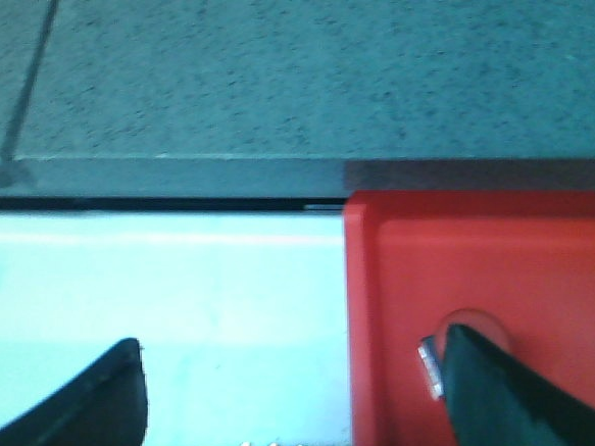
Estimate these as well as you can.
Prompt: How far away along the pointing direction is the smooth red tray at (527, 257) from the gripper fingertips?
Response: 8.8 inches

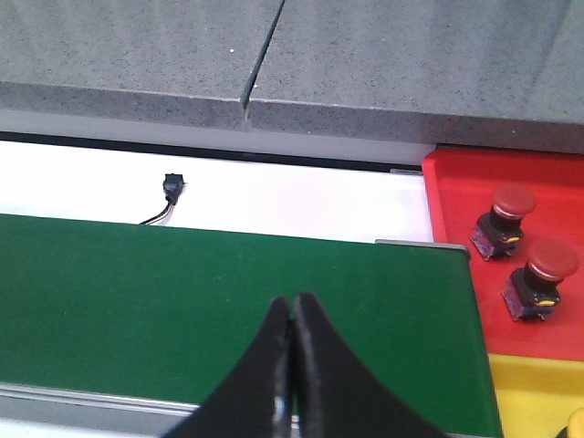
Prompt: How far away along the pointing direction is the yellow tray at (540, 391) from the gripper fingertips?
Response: 7.5 inches

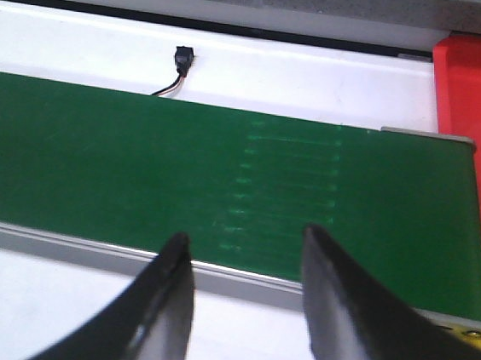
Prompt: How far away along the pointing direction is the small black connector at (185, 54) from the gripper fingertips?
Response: 16.3 inches

